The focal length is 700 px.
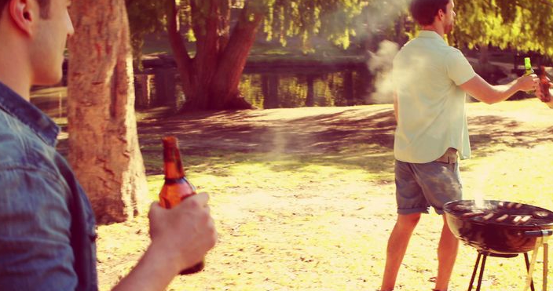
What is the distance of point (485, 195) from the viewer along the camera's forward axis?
10.2 meters

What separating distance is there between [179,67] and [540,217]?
18.0 metres

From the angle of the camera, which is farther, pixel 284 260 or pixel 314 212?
pixel 314 212

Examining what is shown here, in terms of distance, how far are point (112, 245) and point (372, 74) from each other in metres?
28.8

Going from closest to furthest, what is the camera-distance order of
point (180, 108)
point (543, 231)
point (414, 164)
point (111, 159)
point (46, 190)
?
point (46, 190), point (543, 231), point (414, 164), point (111, 159), point (180, 108)

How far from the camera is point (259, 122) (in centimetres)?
1820

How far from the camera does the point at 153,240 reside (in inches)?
69.2

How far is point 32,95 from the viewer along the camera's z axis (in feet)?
101

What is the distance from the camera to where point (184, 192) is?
2609 millimetres

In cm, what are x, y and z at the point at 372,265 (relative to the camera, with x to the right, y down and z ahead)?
(97, 121, 704)

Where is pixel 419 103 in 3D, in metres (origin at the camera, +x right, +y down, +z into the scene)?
(1.08, -0.31, 5.29)

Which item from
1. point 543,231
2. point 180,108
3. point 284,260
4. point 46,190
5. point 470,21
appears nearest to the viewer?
point 46,190

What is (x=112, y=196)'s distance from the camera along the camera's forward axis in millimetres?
8673

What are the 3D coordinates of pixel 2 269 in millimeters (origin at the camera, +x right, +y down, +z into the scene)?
(-524, 238, 1342)

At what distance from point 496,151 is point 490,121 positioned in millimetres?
3900

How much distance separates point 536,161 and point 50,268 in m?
12.3

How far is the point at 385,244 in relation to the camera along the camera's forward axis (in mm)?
7720

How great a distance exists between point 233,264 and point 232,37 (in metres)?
14.6

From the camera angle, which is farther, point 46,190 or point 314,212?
point 314,212

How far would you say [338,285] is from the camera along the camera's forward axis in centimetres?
653

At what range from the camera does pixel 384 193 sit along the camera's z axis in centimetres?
1027

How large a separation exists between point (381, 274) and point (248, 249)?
63.3 inches

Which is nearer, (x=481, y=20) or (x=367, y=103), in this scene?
(x=481, y=20)
